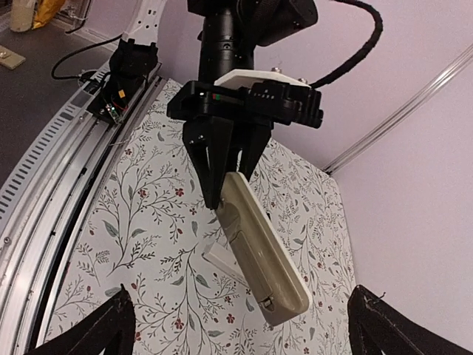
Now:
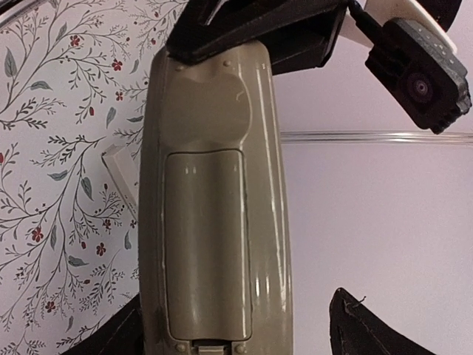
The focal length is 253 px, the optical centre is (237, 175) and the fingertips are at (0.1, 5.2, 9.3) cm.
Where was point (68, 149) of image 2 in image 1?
[177, 262]
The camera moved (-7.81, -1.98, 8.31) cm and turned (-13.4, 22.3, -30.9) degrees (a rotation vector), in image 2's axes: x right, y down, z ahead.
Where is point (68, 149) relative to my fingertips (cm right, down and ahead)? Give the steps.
Match in image 1: (177, 262)
Lens distortion: too large to triangulate
Estimated depth ≈ 24.9 cm
Right of the camera ≈ -19.8 cm
Down from the camera ≈ -3.0 cm
Offset = (right, down, depth) - fingertips = (-19.8, -3.0, 24.9) - (0.1, 5.2, 9.3) = (-19.9, -8.2, 15.6) cm
Between the fingers? no
